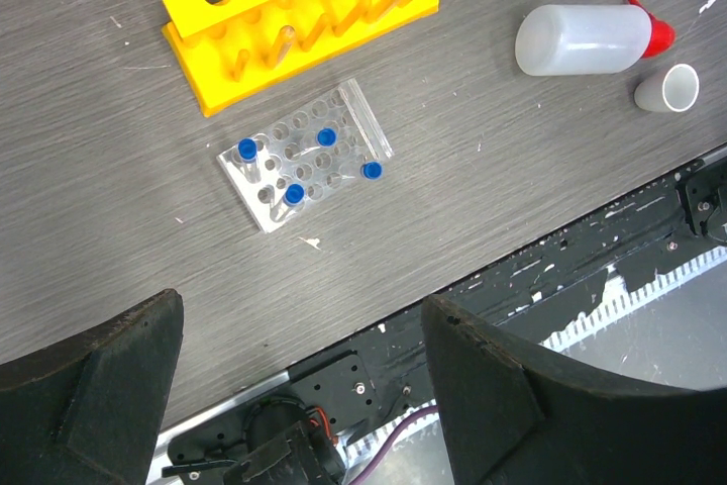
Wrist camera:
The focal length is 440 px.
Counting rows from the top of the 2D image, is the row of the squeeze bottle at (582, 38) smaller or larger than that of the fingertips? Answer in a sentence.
The row number is smaller for the squeeze bottle at (582, 38).
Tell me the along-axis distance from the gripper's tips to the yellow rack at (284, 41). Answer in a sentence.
The forward offset of the yellow rack at (284, 41) from the gripper's fingertips along the gripper's axis is 0.218 metres.
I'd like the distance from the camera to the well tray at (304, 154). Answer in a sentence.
The camera sees the well tray at (304, 154) at a depth of 0.377 metres.
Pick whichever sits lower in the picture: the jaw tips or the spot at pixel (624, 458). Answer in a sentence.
The spot at pixel (624, 458) is lower in the picture.
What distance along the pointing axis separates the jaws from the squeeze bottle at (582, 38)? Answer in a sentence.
Along the gripper's pointing direction, the squeeze bottle at (582, 38) lies ahead of the fingertips by 0.296 metres.
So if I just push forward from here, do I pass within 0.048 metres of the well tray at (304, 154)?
no
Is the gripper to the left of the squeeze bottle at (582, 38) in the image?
yes
